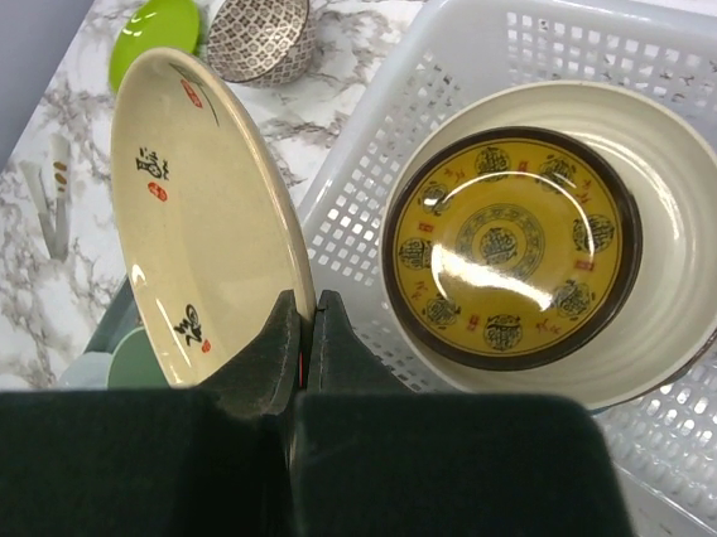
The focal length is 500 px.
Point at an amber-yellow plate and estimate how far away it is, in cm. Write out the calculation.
Pixel: (511, 252)
Edges: (431, 346), (591, 150)
Size in pixels = sqrt((591 - 431)^2 + (346 - 150)^2) = 253 px
Real size ≈ 14.8 cm
Depth = focal length * real size / size in pixels = 500 * 14.8 / 253 = 29.2 cm
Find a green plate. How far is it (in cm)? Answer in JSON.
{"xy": [167, 20], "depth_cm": 62.0}
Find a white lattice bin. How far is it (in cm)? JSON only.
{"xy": [489, 35], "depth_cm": 33.0}
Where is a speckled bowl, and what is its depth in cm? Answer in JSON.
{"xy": [261, 38], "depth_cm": 51.6}
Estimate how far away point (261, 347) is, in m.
0.10
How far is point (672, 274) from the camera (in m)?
0.25
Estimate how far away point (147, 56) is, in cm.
16.5
